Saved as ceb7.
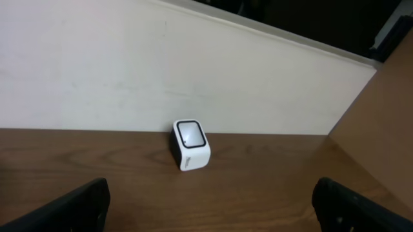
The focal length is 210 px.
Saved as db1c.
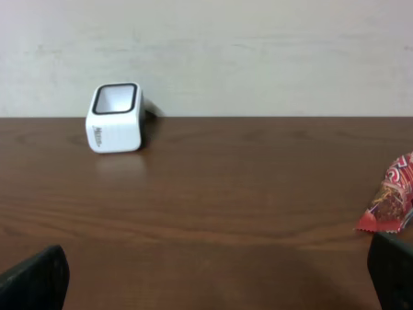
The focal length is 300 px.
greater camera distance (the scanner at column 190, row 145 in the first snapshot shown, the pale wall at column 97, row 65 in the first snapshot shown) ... scanner
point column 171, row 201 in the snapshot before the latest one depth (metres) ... 0.47
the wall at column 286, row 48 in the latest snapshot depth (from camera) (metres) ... 0.54
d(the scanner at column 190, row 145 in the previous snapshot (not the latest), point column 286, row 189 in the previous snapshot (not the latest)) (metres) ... 0.33
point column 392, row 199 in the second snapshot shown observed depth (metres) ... 0.33
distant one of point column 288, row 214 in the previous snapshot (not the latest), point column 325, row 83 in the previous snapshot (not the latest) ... point column 325, row 83 in the previous snapshot (not the latest)
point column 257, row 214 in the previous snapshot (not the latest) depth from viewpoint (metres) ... 0.52
